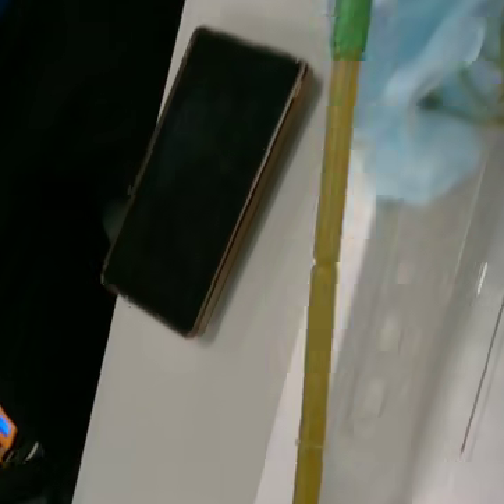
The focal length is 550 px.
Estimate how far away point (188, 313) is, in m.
0.308
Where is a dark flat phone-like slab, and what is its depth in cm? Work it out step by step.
Pixel: (203, 201)
Endpoints: (146, 312), (257, 46)
Size in pixels = sqrt((257 - 146)**2 + (312 - 46)**2) = 288 px
Physical size ~ 16.2 cm
Distance = focal length * physical size / size in pixels = 550 * 16.2 / 288 = 30.9 cm
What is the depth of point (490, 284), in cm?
24.6
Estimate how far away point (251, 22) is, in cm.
31.5
